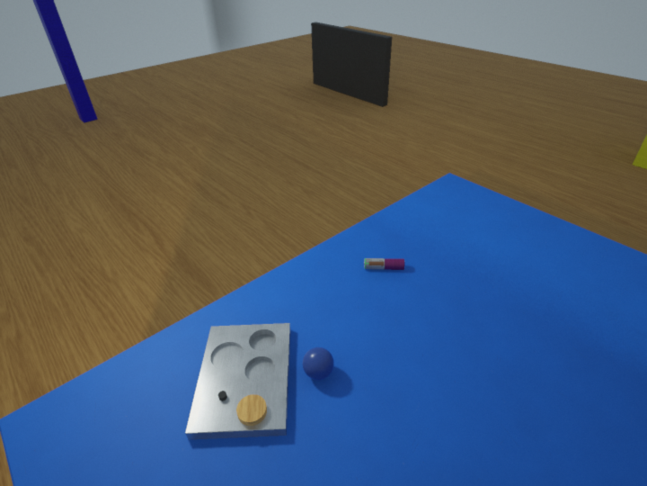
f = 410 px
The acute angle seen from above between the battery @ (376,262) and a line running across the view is 3 degrees.
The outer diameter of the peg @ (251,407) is 3.4 centimetres.
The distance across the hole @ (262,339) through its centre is 3.7 centimetres.
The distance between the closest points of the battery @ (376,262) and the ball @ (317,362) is 18.8 centimetres.
